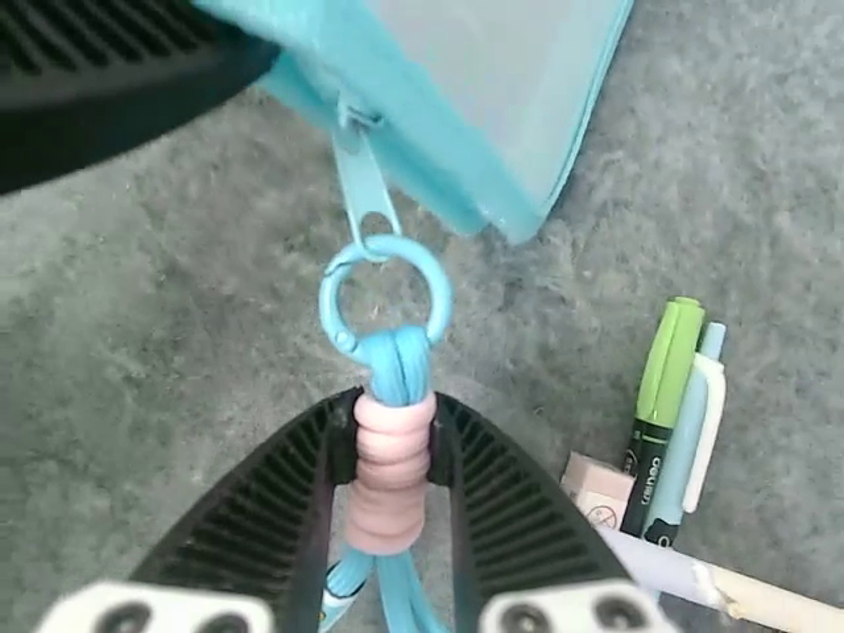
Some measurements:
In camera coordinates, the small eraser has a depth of seven inches.
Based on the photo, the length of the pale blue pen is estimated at three inches.
